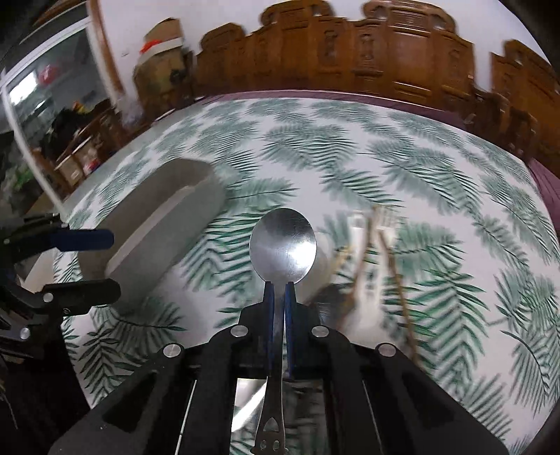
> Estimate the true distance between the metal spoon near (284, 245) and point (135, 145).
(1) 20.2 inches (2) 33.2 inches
2
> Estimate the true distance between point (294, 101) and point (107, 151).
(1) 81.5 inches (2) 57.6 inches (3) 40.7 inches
2
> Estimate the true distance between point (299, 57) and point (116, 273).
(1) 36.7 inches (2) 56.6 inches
2
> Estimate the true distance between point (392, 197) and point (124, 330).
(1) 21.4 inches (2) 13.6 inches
2
